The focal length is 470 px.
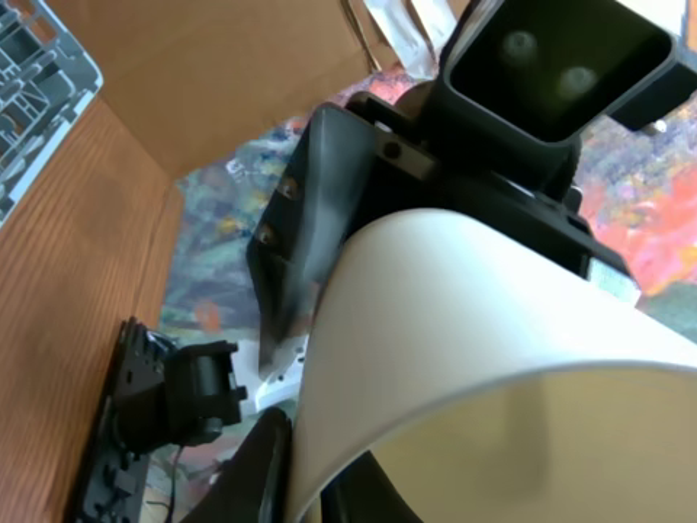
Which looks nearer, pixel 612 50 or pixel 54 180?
pixel 612 50

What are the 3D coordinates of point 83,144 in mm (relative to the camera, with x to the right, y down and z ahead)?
(-393, -174, 665)

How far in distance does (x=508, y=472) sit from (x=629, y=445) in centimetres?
3.2

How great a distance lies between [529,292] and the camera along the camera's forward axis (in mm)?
82

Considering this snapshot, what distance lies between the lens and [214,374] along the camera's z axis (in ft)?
1.410

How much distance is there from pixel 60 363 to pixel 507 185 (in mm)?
478

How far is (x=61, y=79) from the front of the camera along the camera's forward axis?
1.931ft

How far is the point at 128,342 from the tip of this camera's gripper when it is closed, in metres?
0.525

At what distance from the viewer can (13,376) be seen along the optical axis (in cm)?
40.8

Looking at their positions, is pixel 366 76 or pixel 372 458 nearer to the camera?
pixel 372 458

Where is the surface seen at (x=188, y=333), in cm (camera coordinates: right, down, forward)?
(-38.0, 17.0, 108.5)

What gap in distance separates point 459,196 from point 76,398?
0.468 m

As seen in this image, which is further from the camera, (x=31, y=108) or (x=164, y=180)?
(x=164, y=180)

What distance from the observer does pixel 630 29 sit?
0.122m

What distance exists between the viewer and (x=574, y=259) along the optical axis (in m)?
0.165

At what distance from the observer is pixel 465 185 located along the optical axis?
166 mm

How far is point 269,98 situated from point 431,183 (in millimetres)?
733

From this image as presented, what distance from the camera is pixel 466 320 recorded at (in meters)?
0.077

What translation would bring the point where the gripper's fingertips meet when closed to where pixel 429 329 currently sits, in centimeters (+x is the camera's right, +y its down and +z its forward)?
(2.2, -2.3, -1.6)

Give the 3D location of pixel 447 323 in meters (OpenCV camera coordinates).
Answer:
(0.016, 0.010, 0.078)

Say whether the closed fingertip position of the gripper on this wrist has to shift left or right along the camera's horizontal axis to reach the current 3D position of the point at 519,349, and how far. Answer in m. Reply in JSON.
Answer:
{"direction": "right", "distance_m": 0.033}

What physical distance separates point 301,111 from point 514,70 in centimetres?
76.7

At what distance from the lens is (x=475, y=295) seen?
8.3 centimetres

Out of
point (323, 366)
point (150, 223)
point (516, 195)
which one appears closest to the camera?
point (323, 366)

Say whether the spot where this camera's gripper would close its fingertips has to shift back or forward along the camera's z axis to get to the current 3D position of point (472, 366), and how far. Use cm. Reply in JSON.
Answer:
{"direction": "back", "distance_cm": 2.9}

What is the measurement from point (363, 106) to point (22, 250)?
1.563 feet

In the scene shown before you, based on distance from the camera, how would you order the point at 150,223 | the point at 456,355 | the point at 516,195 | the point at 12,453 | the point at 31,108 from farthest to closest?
the point at 150,223
the point at 31,108
the point at 12,453
the point at 516,195
the point at 456,355
